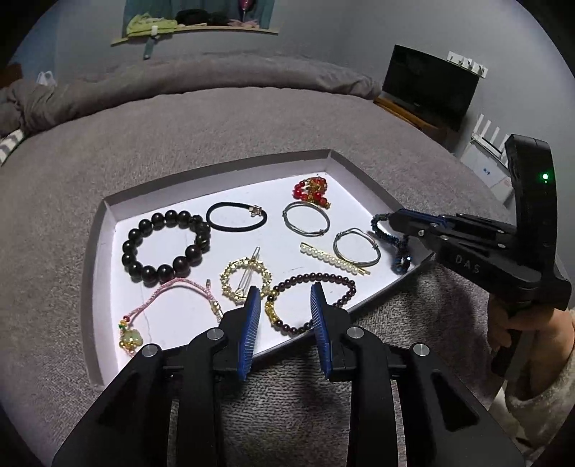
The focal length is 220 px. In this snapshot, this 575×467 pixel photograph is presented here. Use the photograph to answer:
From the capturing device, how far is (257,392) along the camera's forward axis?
113mm

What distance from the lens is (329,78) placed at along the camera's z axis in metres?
0.72

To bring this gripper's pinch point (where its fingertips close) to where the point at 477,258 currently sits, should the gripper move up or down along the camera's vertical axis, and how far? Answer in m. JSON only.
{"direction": "up", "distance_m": 0.022}

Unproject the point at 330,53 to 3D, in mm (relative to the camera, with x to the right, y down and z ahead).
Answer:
(482, -2068, 1819)

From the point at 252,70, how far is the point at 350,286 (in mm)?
772

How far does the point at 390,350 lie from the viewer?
7.1cm

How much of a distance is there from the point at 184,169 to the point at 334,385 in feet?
0.97

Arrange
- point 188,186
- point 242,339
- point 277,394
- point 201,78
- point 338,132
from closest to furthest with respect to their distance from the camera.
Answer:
point 242,339
point 277,394
point 188,186
point 338,132
point 201,78

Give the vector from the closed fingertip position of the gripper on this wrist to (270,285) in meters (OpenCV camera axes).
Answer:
(-0.013, 0.003, 0.041)

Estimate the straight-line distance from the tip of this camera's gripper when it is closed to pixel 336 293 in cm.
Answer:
6.0

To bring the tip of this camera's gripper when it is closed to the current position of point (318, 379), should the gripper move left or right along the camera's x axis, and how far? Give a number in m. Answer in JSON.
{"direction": "right", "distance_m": 0.021}

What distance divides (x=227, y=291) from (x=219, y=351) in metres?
0.09

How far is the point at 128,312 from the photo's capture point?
131 millimetres

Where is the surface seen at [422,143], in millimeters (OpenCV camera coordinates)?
(404, -283, 529)

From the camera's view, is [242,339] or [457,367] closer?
[242,339]

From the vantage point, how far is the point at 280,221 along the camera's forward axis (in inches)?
8.75

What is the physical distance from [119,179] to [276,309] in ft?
0.90

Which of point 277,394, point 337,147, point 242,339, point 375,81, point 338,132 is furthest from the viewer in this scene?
point 375,81

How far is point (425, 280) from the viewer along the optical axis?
0.633ft

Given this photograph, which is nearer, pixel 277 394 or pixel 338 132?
pixel 277 394

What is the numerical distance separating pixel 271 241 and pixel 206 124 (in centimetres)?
32.3

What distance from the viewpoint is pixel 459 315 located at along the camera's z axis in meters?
0.17

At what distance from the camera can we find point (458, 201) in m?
0.33

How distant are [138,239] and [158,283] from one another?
2.10 inches

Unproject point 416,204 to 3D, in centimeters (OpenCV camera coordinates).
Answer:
(18.6, -4.8, 28.0)

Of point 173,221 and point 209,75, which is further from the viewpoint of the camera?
point 209,75

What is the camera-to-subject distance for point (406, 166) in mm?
373
